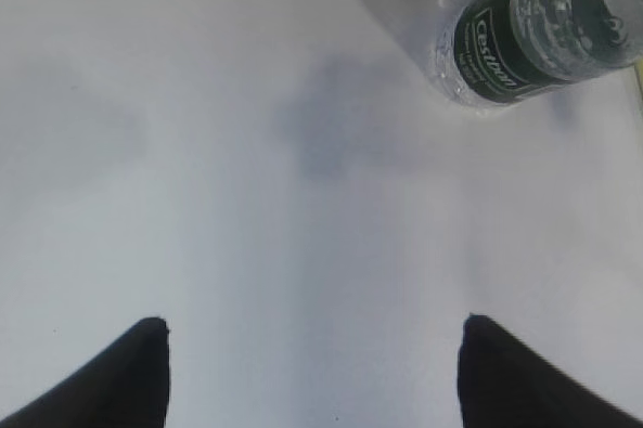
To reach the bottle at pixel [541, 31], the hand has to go right.
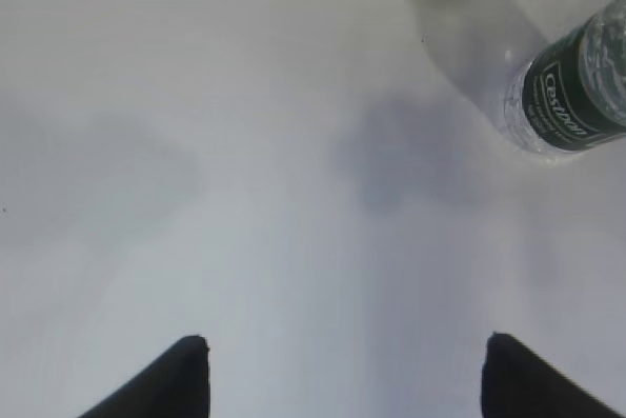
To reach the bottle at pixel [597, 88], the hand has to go right.
